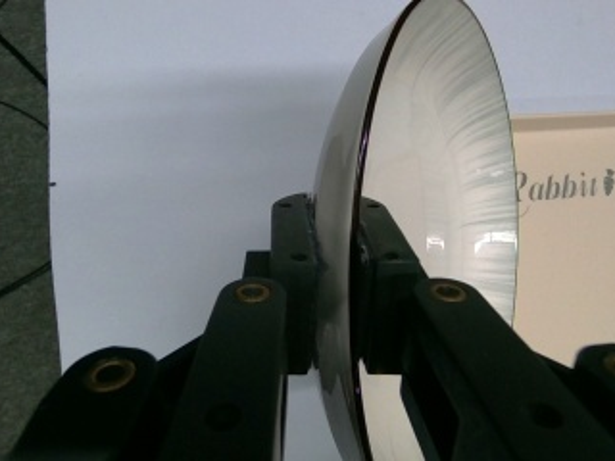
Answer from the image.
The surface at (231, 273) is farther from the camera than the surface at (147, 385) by 7.2 inches.
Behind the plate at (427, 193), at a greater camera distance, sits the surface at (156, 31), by 2.2 inches.
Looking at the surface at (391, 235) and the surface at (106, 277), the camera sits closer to the surface at (391, 235).
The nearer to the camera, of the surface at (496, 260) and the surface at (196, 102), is the surface at (496, 260).
